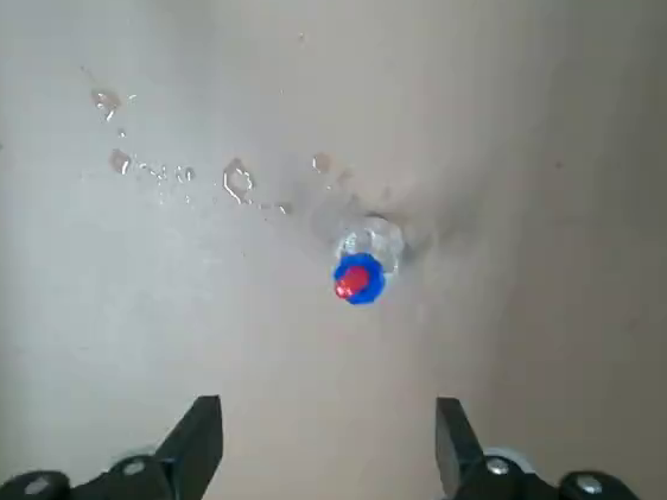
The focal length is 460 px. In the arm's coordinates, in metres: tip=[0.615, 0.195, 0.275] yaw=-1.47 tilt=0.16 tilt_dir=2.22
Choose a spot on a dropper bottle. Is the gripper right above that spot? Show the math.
Dropper bottle: at (363, 269)
Spot straight below the gripper: (377, 281)
Gap right in the picture ≈ -0.009 m
Gap up in the picture ≈ 0.009 m
Picture right, in the arm's axes = (cos(yaw), sin(yaw)) = (cos(-1.47), sin(-1.47)) = (0.101, -0.995)
Picture up, in the arm's axes = (-sin(yaw), cos(yaw)) = (0.995, 0.101)
Move = gap right × picture right + gap up × picture up = -0.009 × (0.101, -0.995) + 0.009 × (0.995, 0.101) = (0.008, 0.010) m
Target = tip + move = (0.615, 0.195) + (0.008, 0.010) = (0.623, 0.205) m
Distance to move = √(0.008² + 0.010²) = 0.013 m
Lined up (within 0.02 m)? 0.013 < 0.02, so yes
